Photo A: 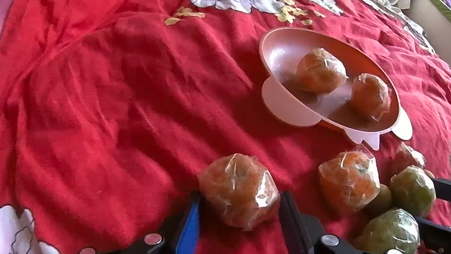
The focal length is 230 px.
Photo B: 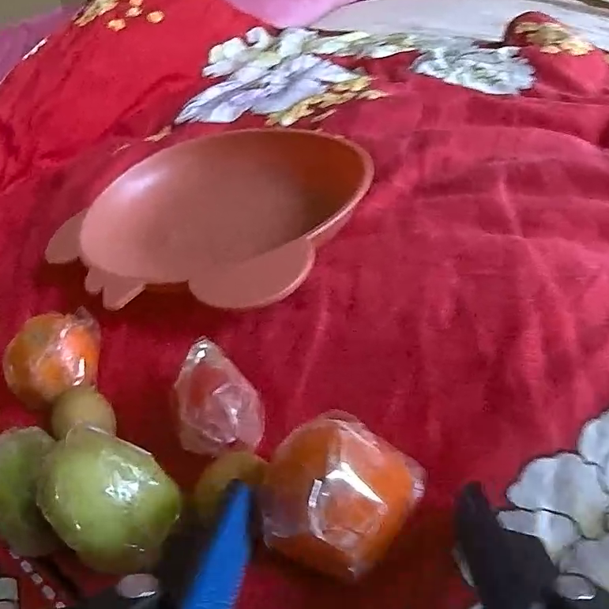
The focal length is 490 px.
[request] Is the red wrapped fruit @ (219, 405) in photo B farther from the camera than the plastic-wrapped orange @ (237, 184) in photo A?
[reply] yes
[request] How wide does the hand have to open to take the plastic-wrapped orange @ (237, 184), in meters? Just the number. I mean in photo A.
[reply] 0.034
